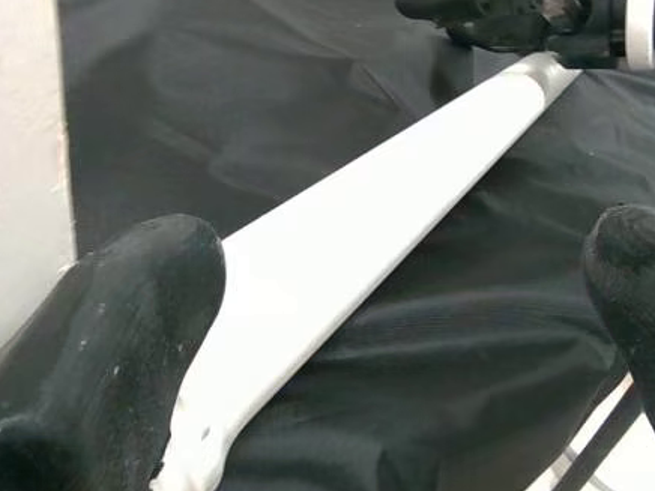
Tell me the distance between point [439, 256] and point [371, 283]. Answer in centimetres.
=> 6 centimeters
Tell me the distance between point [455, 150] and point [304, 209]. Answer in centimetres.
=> 7 centimeters
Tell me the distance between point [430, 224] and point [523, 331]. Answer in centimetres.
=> 5 centimeters
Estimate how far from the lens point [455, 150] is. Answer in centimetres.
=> 20 centimeters
